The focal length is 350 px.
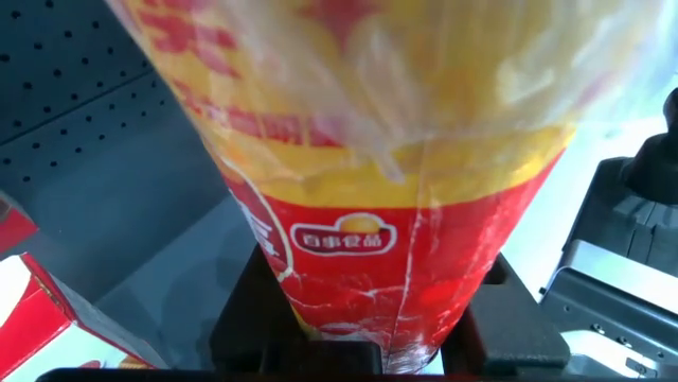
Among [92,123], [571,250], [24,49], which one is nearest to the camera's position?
[24,49]

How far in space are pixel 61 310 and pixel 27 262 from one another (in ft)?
0.095

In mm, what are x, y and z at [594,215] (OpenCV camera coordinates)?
(368, 26, 492)

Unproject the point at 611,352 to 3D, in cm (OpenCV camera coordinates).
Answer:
(30.2, 17.1, 37.9)

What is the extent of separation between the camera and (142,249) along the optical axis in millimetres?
297

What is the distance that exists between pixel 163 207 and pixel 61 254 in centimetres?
8.7

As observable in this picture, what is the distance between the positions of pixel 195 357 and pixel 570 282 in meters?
0.435

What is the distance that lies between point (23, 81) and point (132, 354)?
26.7 cm

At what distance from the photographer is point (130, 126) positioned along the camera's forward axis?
14.74 inches

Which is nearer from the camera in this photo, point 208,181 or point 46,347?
point 46,347

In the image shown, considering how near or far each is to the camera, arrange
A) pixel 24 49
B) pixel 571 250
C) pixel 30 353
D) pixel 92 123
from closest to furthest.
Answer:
pixel 30 353, pixel 24 49, pixel 92 123, pixel 571 250

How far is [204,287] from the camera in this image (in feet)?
0.900

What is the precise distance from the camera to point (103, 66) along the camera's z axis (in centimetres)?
32.8

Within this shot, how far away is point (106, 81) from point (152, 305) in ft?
0.742

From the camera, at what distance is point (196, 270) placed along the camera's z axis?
282 mm

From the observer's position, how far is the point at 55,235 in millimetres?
302

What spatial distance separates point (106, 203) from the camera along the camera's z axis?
32.6 centimetres

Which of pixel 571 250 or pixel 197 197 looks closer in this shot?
pixel 197 197

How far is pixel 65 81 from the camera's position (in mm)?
309

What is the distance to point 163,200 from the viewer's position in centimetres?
33.1

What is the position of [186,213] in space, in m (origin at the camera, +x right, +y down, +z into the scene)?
(-0.139, 0.015, 0.319)

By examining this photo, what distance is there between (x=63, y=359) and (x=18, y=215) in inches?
8.92

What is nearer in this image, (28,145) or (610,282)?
(28,145)
